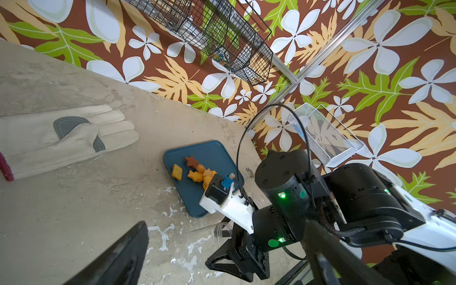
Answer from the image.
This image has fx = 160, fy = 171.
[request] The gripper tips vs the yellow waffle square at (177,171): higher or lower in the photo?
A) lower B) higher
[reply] A)
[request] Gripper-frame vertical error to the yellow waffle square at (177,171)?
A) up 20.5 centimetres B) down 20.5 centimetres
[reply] B)
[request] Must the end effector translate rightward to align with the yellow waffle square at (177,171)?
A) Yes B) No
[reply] B)
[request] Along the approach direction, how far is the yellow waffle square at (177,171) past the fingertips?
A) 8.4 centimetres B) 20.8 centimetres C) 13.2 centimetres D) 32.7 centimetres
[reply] D)
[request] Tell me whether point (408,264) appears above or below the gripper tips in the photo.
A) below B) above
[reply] A)
